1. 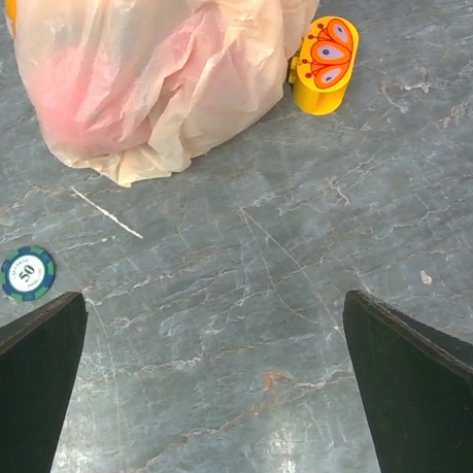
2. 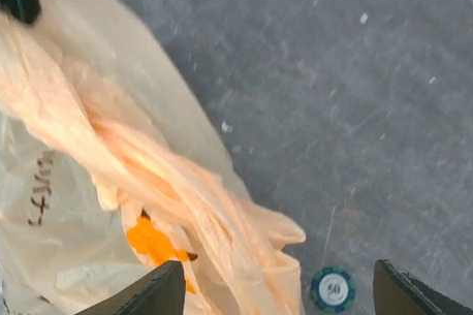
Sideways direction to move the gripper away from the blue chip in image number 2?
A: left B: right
A

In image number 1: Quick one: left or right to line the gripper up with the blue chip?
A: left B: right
A

